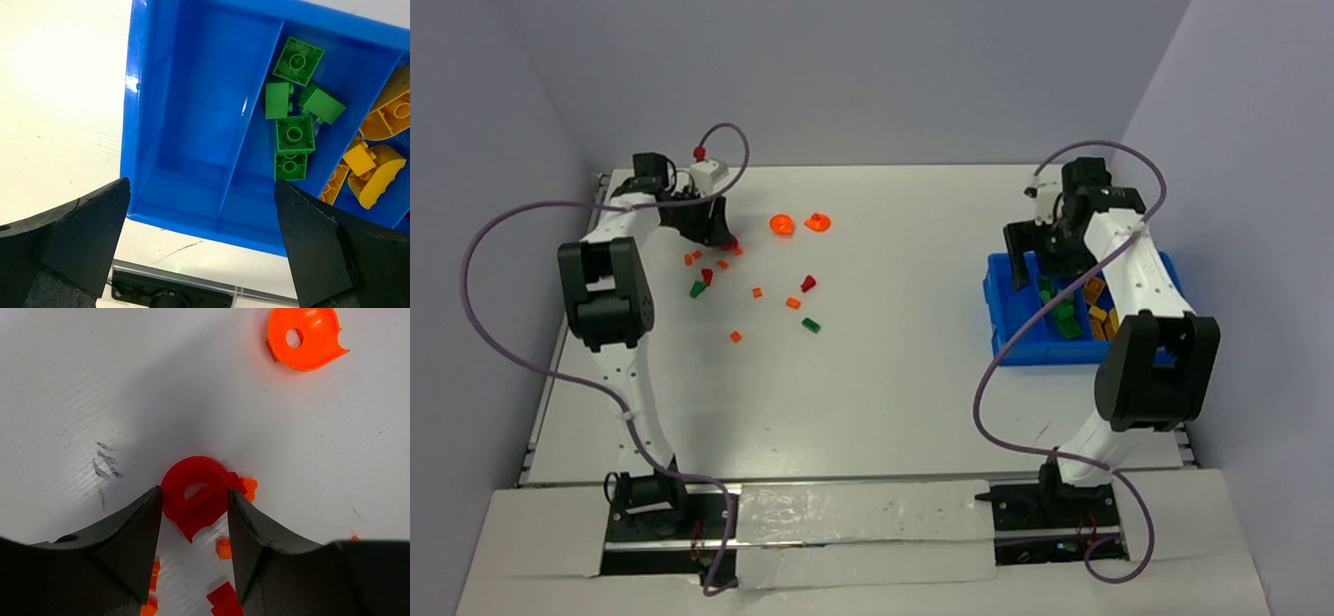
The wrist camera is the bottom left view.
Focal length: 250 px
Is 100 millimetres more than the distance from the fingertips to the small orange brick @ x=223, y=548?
yes
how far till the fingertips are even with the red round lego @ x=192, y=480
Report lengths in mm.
8
